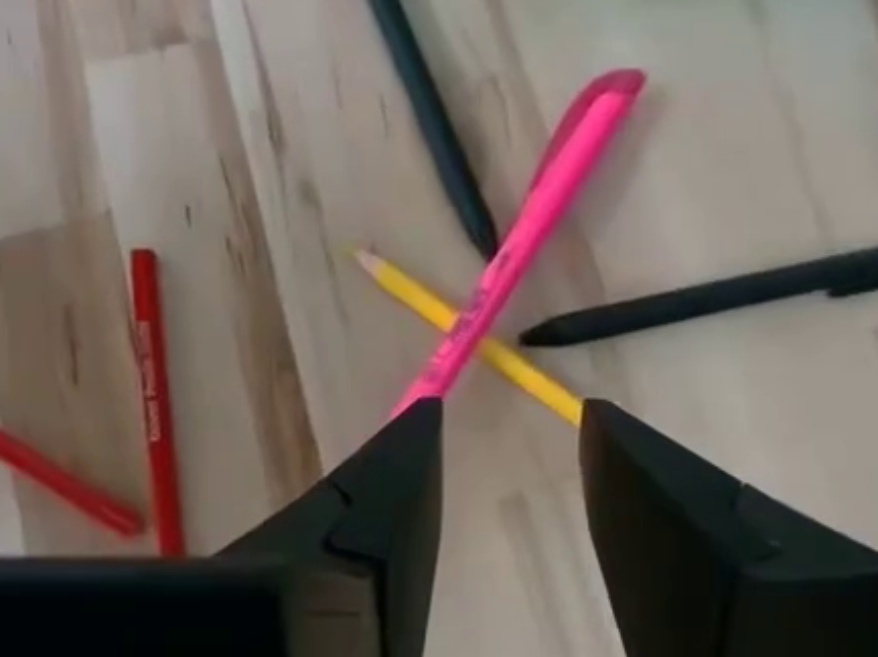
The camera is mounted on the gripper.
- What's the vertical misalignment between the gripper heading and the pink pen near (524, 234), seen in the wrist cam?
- 1.1 centimeters up.
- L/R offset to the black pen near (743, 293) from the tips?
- 7.7 centimeters right.
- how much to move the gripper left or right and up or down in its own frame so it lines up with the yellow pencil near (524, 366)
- 0.8 centimeters right / 2.7 centimeters down.
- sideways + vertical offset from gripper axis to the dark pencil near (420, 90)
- 2.4 centimeters left / 5.2 centimeters up.
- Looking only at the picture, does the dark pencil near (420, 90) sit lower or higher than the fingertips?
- Higher.
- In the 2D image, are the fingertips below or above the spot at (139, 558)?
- Above.
